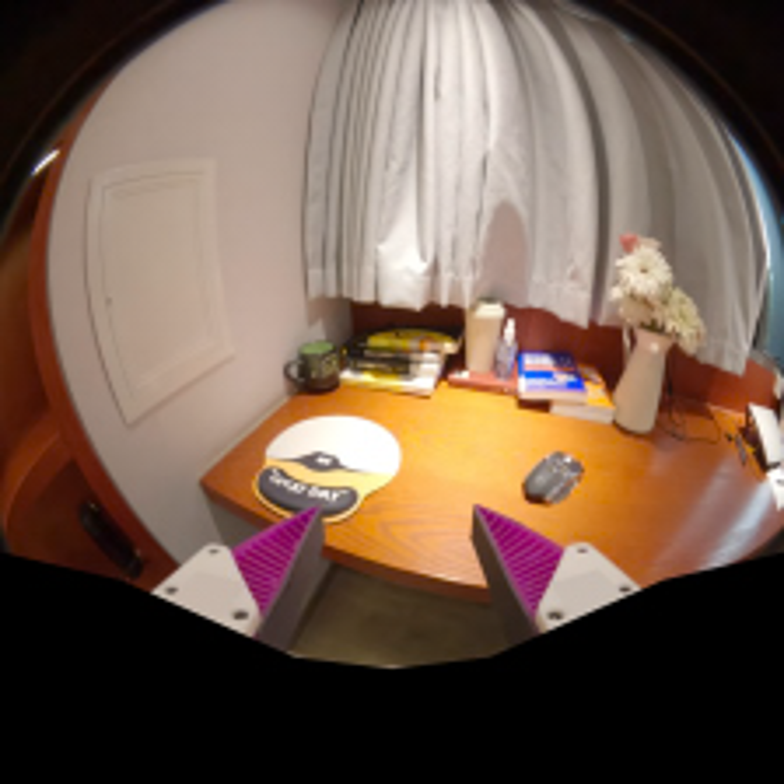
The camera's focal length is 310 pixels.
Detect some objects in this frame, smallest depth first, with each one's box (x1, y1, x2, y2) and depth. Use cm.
1. black computer mouse: [525, 452, 584, 504], 37.9 cm
2. white flower: [620, 294, 654, 326], 40.8 cm
3. white flower vase: [612, 329, 672, 434], 47.0 cm
4. mouse pad: [252, 416, 402, 522], 47.3 cm
5. book: [550, 364, 616, 424], 53.1 cm
6. book: [518, 350, 588, 402], 61.4 cm
7. cream cylindrical container: [466, 298, 504, 374], 62.6 cm
8. clear spray bottle: [494, 318, 518, 378], 63.0 cm
9. dark green mug: [284, 340, 340, 392], 64.1 cm
10. book: [448, 368, 518, 396], 67.2 cm
11. book: [346, 354, 441, 374], 68.3 cm
12. book: [340, 368, 441, 396], 68.9 cm
13. book: [354, 329, 462, 354], 69.4 cm

